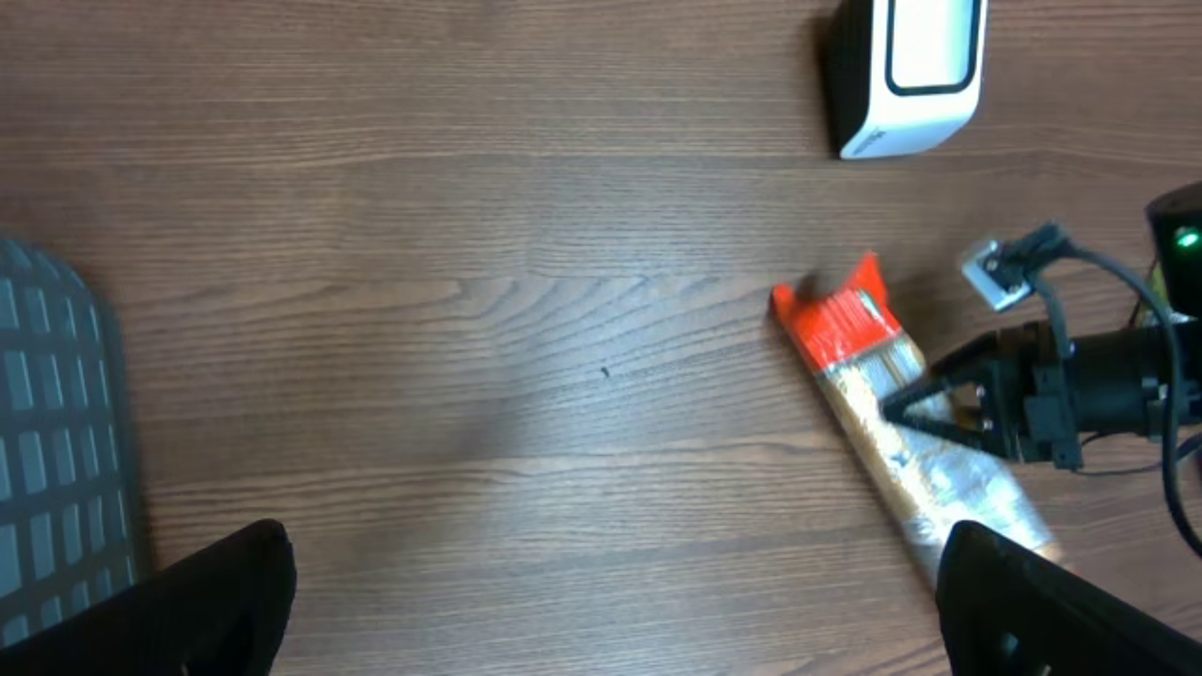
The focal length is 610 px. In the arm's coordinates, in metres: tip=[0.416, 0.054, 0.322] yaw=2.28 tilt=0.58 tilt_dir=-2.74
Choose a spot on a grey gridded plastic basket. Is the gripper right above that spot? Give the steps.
Grey gridded plastic basket: at (72, 532)
Where the gripper would land: (508, 434)
Gap right in the image ≈ -0.206 m
Gap up in the image ≈ -0.039 m
Image right, in the arm's axes = (cos(yaw), sin(yaw)) = (cos(2.28), sin(2.28)) = (-0.651, 0.759)
Image up, in the arm's axes = (-sin(yaw), cos(yaw)) = (-0.759, -0.651)
Move = gap right × image right + gap up × image up = -0.206 × (-0.651, 0.759) + (-0.039) × (-0.759, -0.651) = (0.164, -0.131) m
Target = tip + move = (0.416, 0.054) + (0.164, -0.131) = (0.580, -0.077) m
Length of the move = √(0.164² + (-0.131)²) = 0.210 m
Lined up (within 0.02 m)? 0.210 ≥ 0.02, so no
